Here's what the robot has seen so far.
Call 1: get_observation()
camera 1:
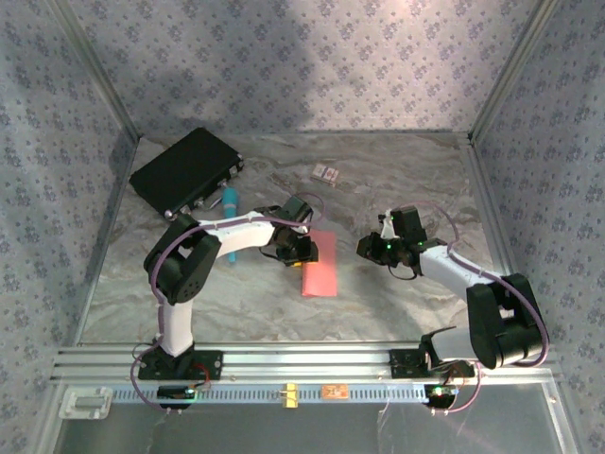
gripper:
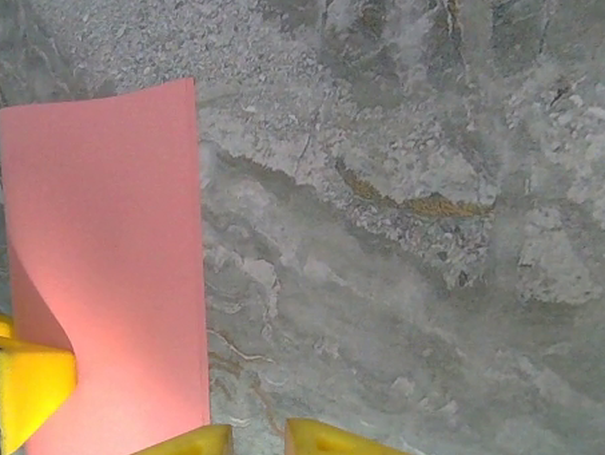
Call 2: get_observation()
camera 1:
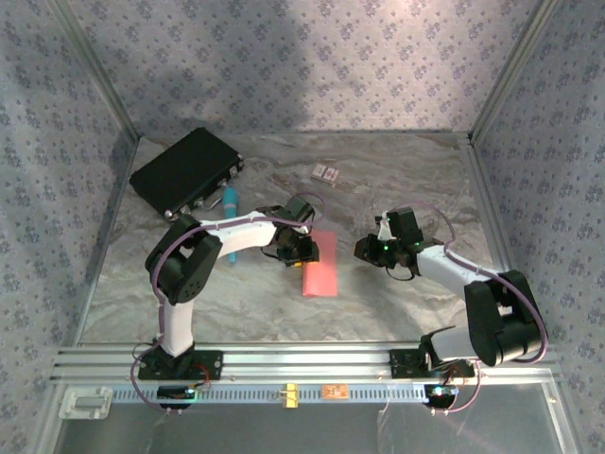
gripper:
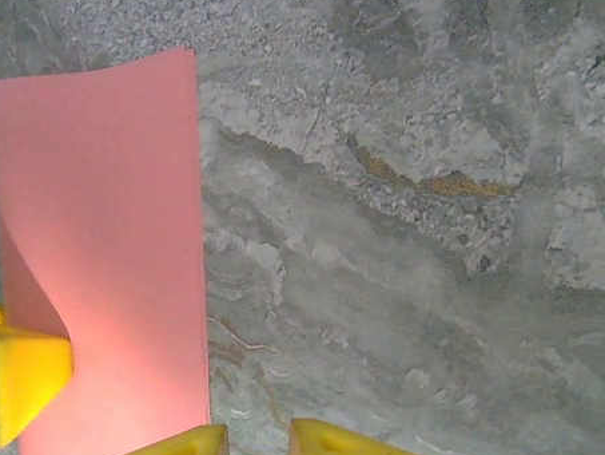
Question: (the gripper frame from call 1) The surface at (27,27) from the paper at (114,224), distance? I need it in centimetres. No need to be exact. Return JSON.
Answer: {"result_cm": 10}

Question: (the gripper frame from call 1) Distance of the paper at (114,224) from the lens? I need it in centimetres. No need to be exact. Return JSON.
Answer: {"result_cm": 19}

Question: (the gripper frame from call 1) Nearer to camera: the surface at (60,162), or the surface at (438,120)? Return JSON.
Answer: {"result": "surface at (438,120)"}

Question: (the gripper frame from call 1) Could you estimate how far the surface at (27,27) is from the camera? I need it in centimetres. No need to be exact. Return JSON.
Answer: {"result_cm": 22}

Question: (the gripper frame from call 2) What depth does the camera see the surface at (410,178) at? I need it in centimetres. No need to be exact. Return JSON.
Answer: {"result_cm": 12}

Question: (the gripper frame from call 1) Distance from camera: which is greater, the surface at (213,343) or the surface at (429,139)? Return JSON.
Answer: {"result": "surface at (213,343)"}

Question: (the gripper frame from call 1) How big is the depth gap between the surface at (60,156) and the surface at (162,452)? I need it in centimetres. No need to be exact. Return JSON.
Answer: {"result_cm": 13}

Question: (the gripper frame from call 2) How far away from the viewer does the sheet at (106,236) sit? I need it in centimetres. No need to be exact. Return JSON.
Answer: {"result_cm": 18}

